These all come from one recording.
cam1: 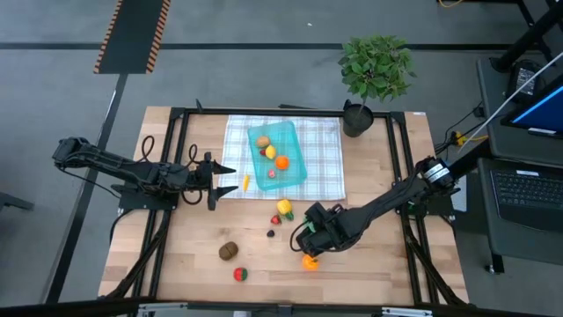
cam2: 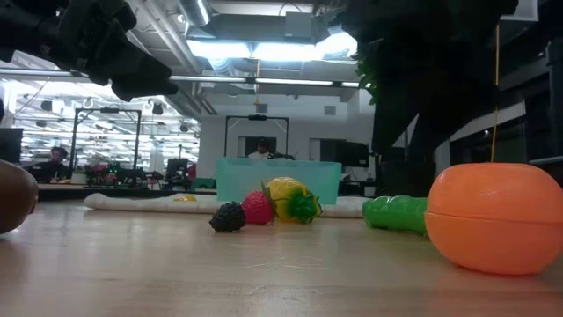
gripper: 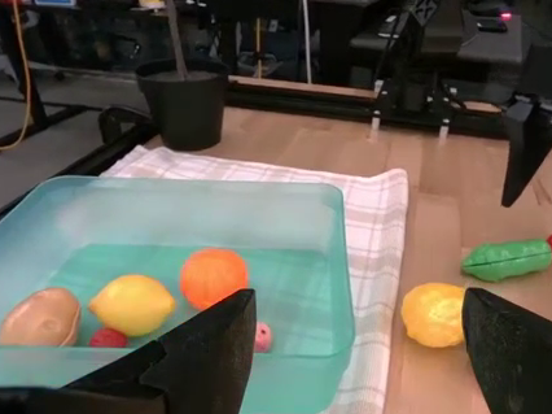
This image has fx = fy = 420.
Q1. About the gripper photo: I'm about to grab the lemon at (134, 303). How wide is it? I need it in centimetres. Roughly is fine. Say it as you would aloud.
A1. Four centimetres.

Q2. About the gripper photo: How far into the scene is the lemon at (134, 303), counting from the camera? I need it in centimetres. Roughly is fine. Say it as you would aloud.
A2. Twenty-eight centimetres.

